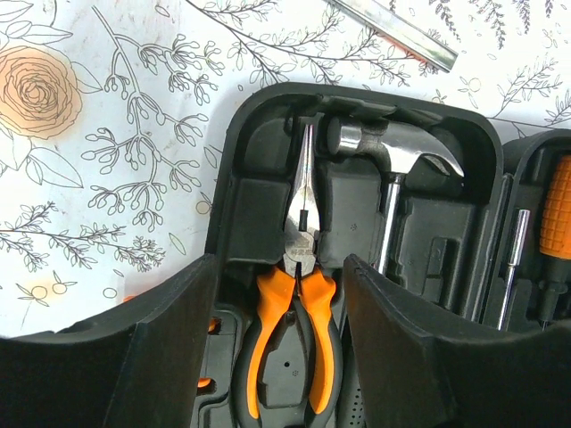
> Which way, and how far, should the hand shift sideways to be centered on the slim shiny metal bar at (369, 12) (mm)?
47 mm to the right
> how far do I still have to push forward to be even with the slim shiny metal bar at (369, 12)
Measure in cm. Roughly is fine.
approx. 12 cm
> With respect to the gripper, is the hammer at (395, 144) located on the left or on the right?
right
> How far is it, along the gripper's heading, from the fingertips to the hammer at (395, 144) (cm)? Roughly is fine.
approx. 6 cm
